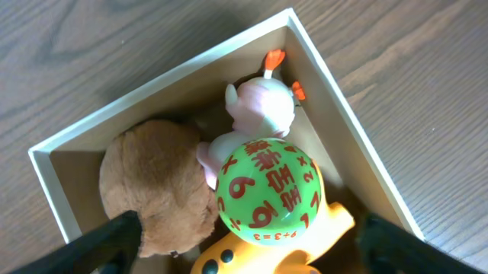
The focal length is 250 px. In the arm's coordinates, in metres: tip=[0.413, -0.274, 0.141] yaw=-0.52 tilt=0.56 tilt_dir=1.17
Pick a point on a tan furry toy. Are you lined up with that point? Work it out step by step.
Tan furry toy: pixel (153, 183)
Going straight down, the gripper lands at: (247, 212)
Offset right in the picture ≈ -0.064 m
Offset up in the picture ≈ 0.009 m
Picture right, in the arm's axes = (cos(yaw), sin(yaw)) = (cos(-0.52), sin(-0.52)) = (0.868, -0.497)
Picture up, in the arm's axes = (-sin(yaw), cos(yaw)) = (0.497, 0.868)
Move = offset right · picture right + offset up · picture up = -0.064 · (0.868, -0.497) + 0.009 · (0.497, 0.868) = (-0.051, 0.040) m
Target = tip + move = (0.413, -0.274) + (-0.051, 0.040) = (0.362, -0.234) m
Length of the move = √((-0.051)² + 0.040²) = 0.065 m
Lined up (within 0.02 m)? 0.065 ≥ 0.02, so no
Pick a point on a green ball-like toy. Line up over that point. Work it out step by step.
Green ball-like toy: pixel (268, 193)
Going straight down, the gripper lands at: (247, 212)
Offset right in the picture ≈ 0.011 m
Offset up in the picture ≈ 0.010 m
Picture right, in the arm's axes = (cos(yaw), sin(yaw)) = (cos(-0.52), sin(-0.52)) = (0.868, -0.497)
Picture up, in the arm's axes = (-sin(yaw), cos(yaw)) = (0.497, 0.868)
Move = offset right · picture right + offset up · picture up = 0.011 · (0.868, -0.497) + 0.010 · (0.497, 0.868) = (0.015, 0.003) m
Target = tip + move = (0.413, -0.274) + (0.015, 0.003) = (0.428, -0.271) m
Length of the move = √(0.015² + 0.003²) = 0.015 m
Lined up before the move (within 0.02 m)? 0.015 < 0.02, so yes
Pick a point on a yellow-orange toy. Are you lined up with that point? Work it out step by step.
Yellow-orange toy: pixel (234, 257)
Going straight down, the gripper lands at: (247, 212)
Offset right in the picture ≈ -0.011 m
Offset up in the picture ≈ -0.042 m
Picture right, in the arm's axes = (cos(yaw), sin(yaw)) = (cos(-0.52), sin(-0.52)) = (0.868, -0.497)
Picture up, in the arm's axes = (-sin(yaw), cos(yaw)) = (0.497, 0.868)
Move = offset right · picture right + offset up · picture up = -0.011 · (0.868, -0.497) + (-0.042) · (0.497, 0.868) = (-0.030, -0.031) m
Target = tip + move = (0.413, -0.274) + (-0.030, -0.031) = (0.383, -0.305) m
Length of the move = √((-0.030)² + (-0.031)²) = 0.043 m
Lined up (within 0.02 m)? 0.043 ≥ 0.02, so no
